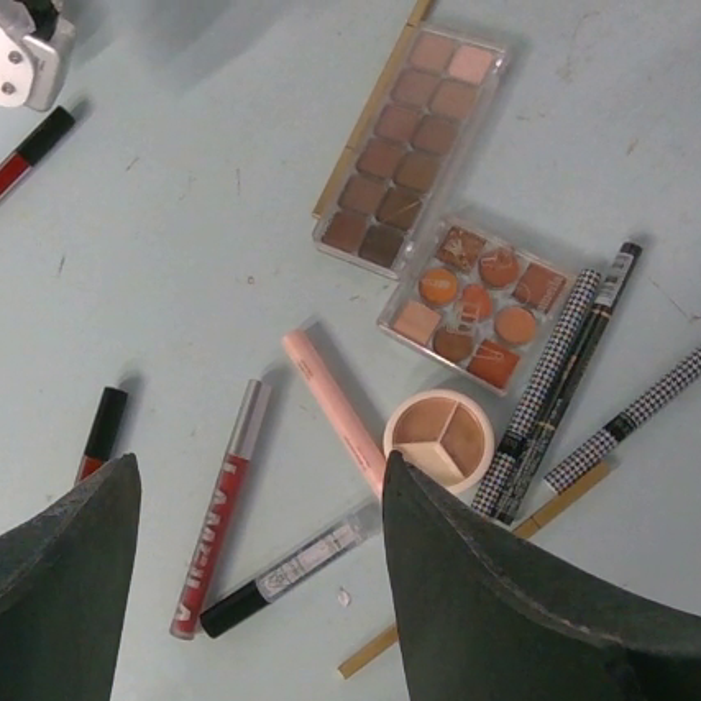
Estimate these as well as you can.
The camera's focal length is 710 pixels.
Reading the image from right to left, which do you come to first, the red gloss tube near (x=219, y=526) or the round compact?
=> The round compact.
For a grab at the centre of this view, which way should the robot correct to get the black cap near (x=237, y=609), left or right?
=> Left.
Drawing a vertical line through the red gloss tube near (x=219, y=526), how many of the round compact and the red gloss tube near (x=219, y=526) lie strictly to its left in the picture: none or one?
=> None.
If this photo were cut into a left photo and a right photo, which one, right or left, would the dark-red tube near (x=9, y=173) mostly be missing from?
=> Right.
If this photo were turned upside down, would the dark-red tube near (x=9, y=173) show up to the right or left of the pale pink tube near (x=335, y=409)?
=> Right.
